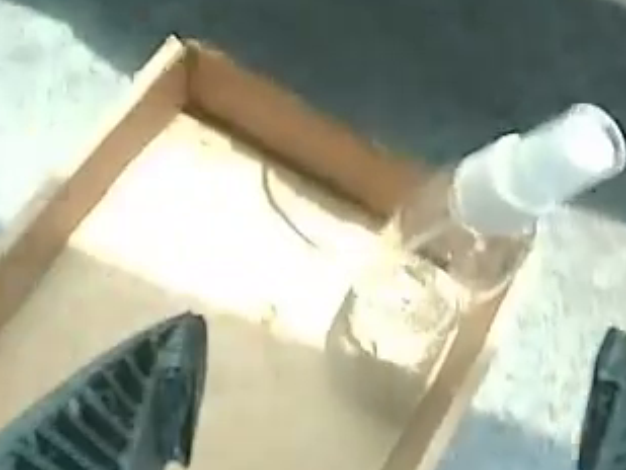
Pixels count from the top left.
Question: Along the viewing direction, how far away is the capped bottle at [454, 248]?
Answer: 25.6 cm

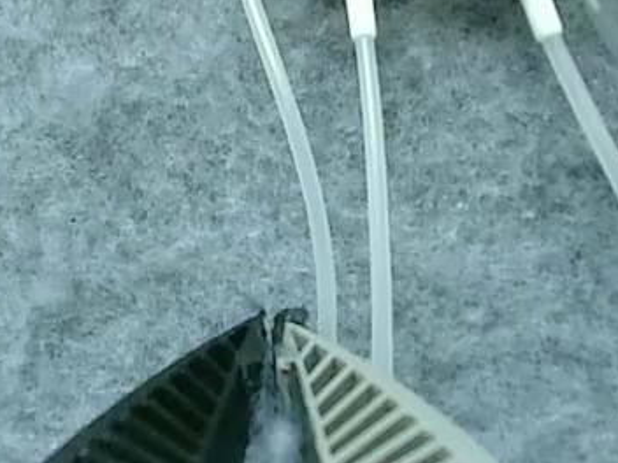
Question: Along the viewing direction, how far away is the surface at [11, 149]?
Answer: 14.8 cm

